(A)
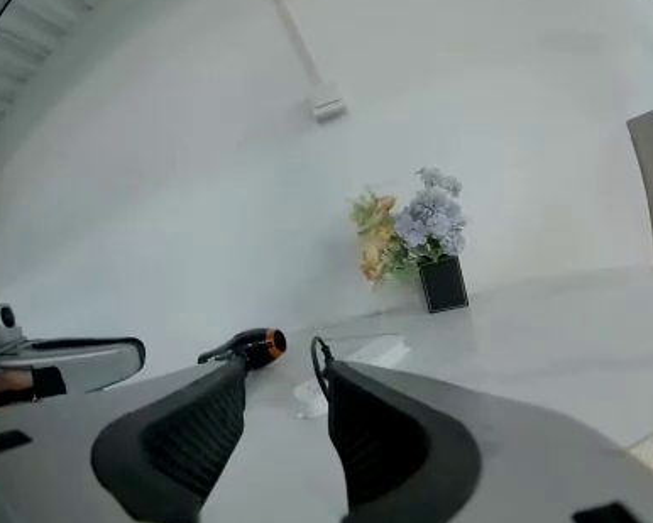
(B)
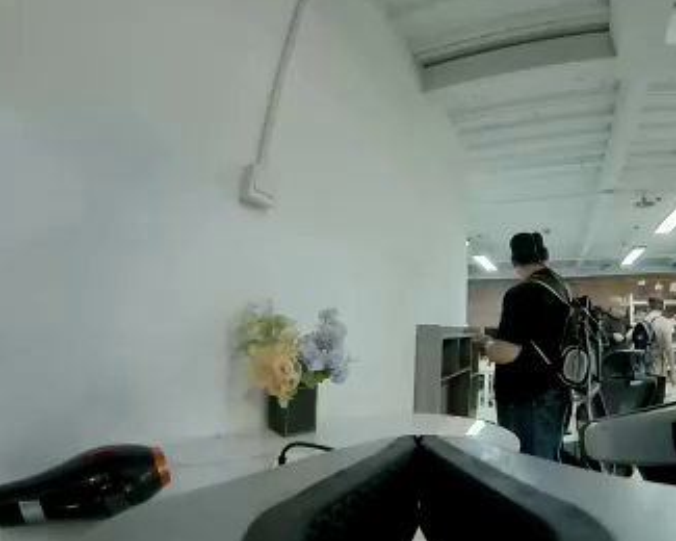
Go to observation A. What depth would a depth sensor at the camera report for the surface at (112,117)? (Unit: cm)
70.3
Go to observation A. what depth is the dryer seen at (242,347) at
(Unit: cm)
52.0
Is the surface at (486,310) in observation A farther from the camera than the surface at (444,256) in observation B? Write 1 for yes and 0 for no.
0
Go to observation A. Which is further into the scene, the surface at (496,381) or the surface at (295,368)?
surface at (295,368)
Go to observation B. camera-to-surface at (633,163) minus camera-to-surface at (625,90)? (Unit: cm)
71.4
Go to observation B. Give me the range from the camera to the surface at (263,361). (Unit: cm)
62.7
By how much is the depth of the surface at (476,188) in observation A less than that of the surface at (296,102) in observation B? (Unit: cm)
28.8
